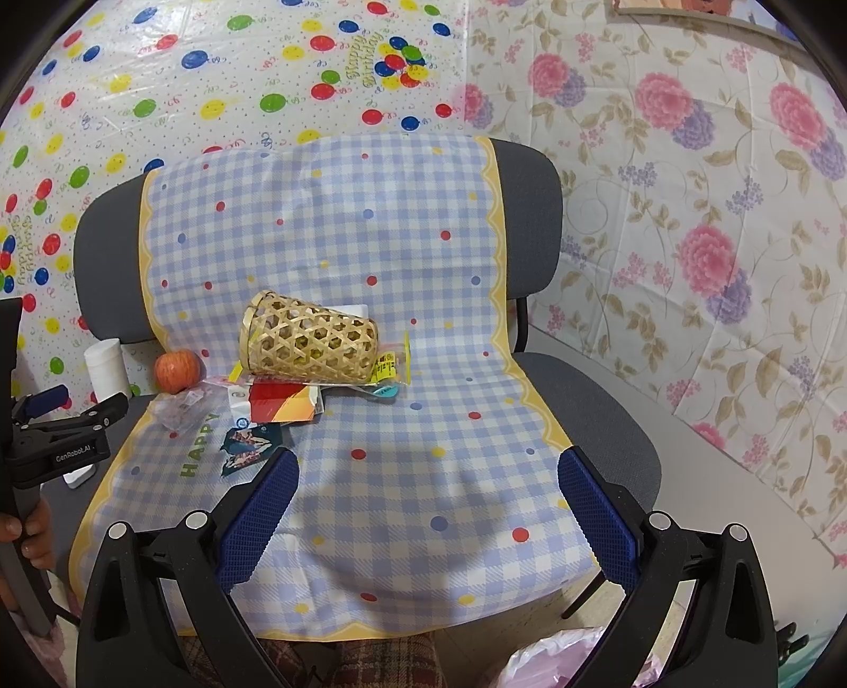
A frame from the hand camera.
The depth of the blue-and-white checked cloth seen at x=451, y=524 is 26.3 cm.
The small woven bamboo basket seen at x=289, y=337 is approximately 7.9 cm in width.
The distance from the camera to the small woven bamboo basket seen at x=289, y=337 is 29.7 cm.
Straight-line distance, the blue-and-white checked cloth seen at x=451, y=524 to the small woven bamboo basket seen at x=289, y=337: 23.0 cm.
